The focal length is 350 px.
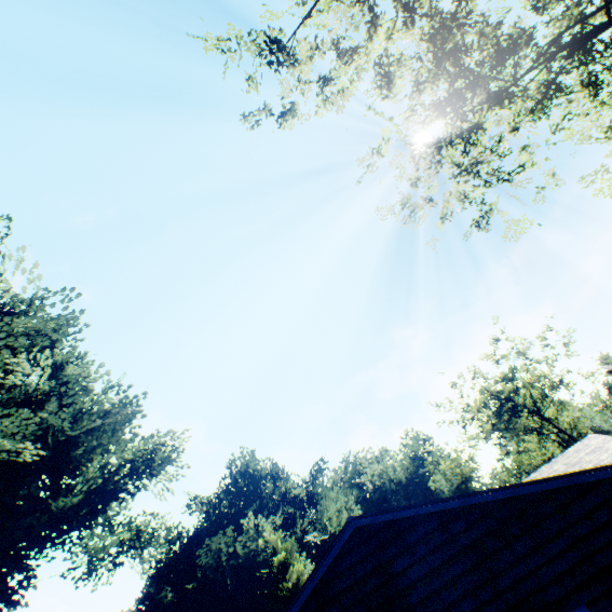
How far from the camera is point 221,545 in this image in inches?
1343

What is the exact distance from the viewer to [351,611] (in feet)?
25.1

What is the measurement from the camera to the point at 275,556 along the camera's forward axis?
32.7 metres

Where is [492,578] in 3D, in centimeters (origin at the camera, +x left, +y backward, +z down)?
(-377, -711, 554)

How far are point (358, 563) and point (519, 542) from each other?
348cm

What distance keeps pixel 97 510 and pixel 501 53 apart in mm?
35125

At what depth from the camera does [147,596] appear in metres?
35.0

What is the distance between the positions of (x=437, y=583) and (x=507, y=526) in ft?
6.30

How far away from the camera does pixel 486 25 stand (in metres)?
12.3

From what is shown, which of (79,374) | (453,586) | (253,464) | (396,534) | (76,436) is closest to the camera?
(453,586)

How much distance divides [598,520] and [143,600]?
43285 millimetres

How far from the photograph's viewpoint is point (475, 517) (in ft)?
25.4

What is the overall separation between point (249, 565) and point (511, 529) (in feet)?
119

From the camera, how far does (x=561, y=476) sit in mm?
7100

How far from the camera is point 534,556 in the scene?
7.05 metres

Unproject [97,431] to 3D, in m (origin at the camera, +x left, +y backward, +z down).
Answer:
(16.47, -26.53, 9.88)

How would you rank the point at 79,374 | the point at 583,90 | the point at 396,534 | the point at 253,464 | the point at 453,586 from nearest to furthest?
the point at 453,586 → the point at 396,534 → the point at 583,90 → the point at 79,374 → the point at 253,464

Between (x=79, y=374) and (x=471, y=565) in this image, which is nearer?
(x=471, y=565)

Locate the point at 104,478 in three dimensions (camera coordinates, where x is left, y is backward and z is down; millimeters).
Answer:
(16410, -27260, 14000)

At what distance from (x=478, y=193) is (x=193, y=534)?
5047 cm

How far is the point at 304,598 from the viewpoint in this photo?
7.68 meters

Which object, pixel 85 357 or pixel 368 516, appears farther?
pixel 85 357

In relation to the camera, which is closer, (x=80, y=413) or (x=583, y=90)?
(x=583, y=90)
